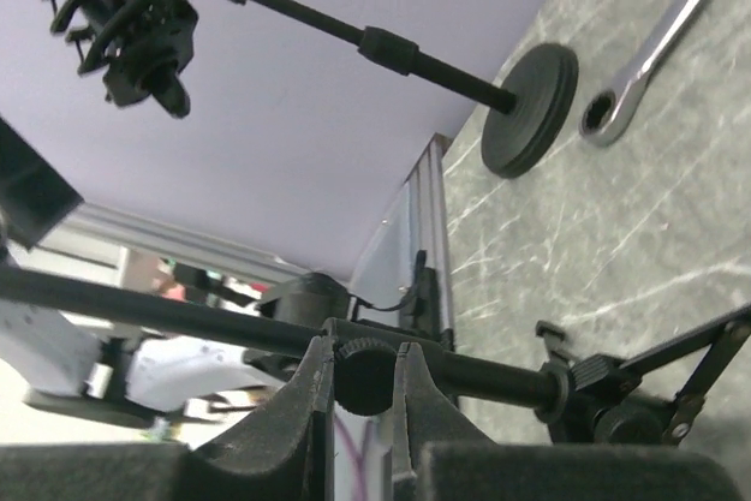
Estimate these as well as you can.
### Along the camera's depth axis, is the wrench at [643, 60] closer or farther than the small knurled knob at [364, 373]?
Farther

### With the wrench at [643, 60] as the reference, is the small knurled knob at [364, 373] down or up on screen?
Down

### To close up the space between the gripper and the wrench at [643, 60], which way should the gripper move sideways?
Right

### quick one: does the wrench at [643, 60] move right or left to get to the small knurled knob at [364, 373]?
Left

